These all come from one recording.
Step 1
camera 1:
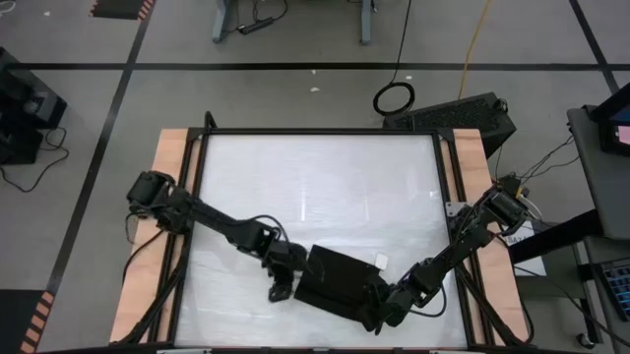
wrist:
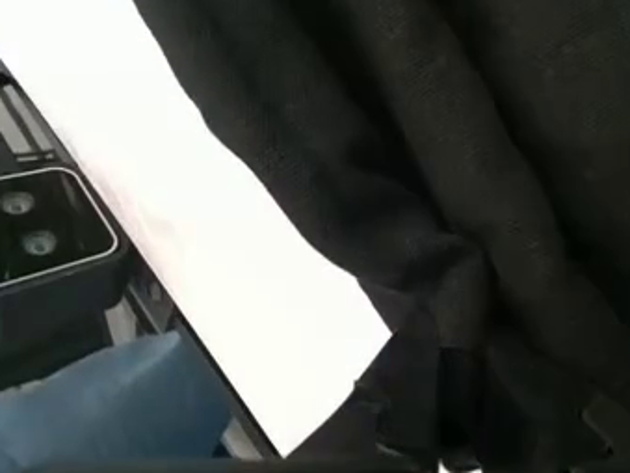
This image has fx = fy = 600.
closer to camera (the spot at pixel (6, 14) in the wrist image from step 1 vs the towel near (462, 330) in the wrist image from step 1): The towel near (462, 330) in the wrist image from step 1.
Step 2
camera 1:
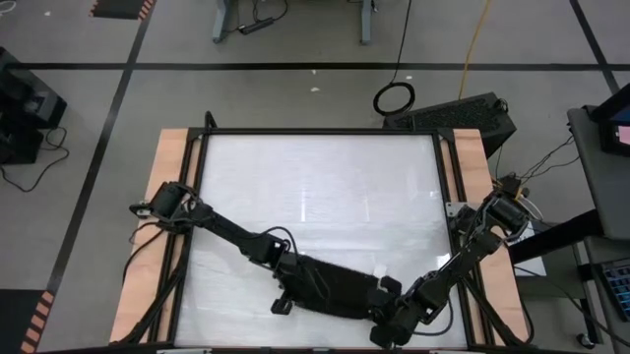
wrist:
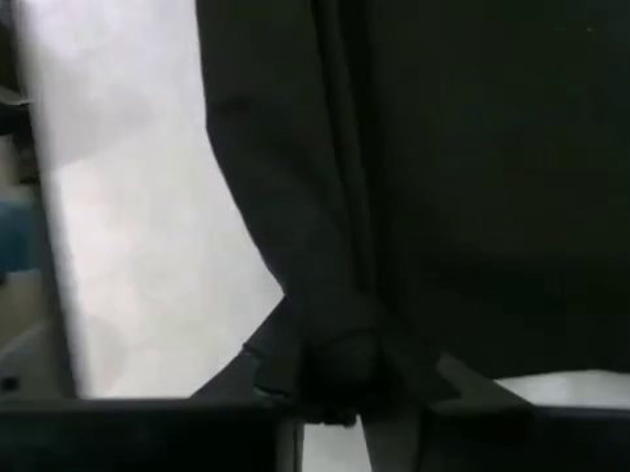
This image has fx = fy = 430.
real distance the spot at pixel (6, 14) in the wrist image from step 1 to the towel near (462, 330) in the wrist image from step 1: 213 mm.
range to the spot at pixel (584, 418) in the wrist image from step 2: 36 mm.
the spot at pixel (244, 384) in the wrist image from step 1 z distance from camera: 176 mm.
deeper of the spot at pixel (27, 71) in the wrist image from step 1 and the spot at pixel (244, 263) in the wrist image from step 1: The spot at pixel (27, 71) in the wrist image from step 1.
